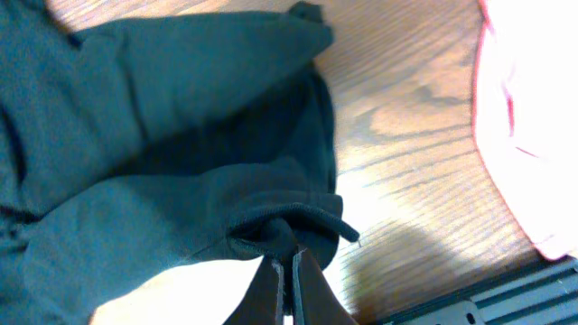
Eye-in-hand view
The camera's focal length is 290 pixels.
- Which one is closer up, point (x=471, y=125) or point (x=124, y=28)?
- Point (x=471, y=125)
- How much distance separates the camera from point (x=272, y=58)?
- 0.32 meters
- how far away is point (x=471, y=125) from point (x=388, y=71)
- 0.10 meters
